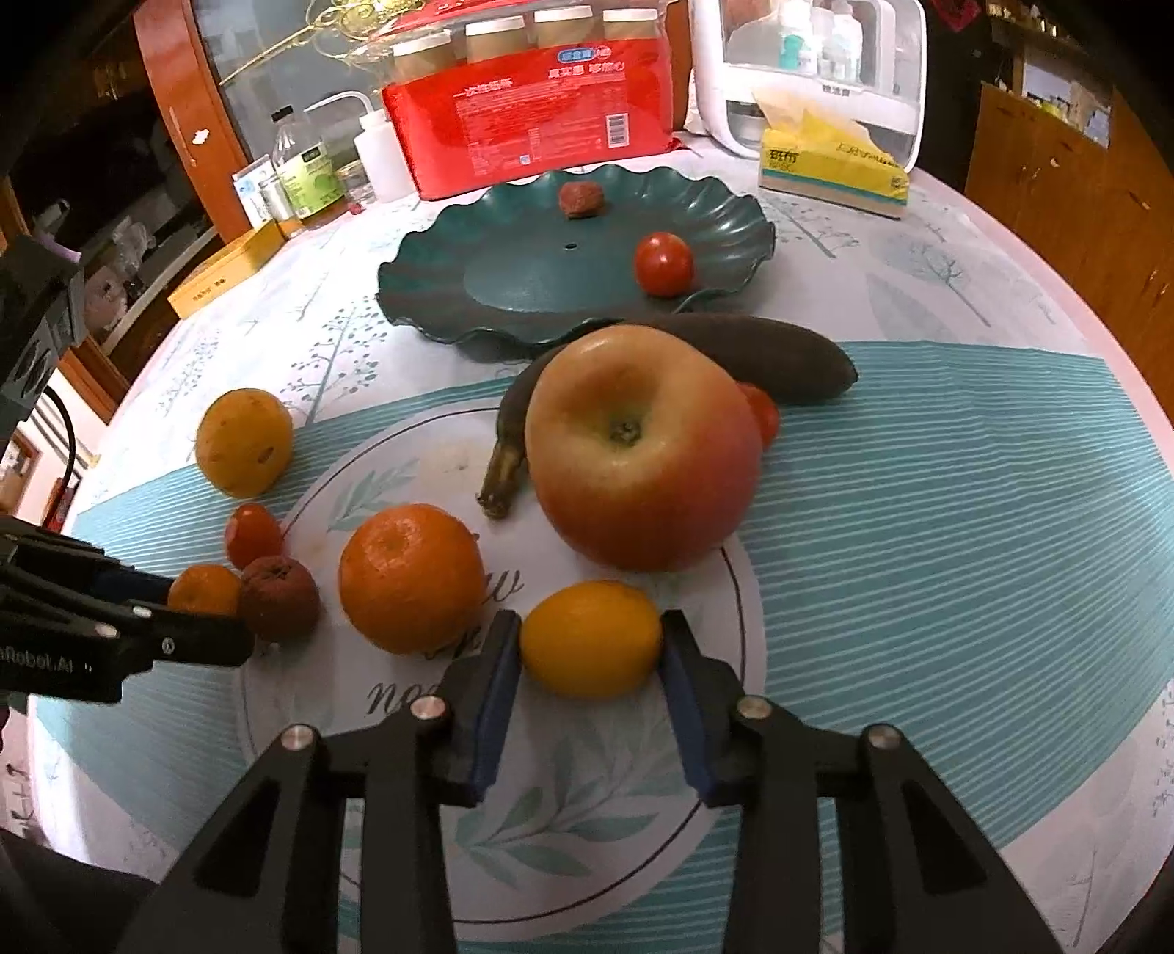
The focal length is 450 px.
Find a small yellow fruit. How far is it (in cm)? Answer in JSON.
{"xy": [589, 640], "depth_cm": 10.1}
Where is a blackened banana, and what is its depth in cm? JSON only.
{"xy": [777, 356], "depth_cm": 15.0}
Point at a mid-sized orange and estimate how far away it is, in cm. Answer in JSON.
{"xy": [410, 577], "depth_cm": 11.1}
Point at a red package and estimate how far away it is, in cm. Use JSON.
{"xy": [527, 125], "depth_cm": 31.6}
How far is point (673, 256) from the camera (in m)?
0.185
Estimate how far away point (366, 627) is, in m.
0.110
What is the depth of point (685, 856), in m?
0.092
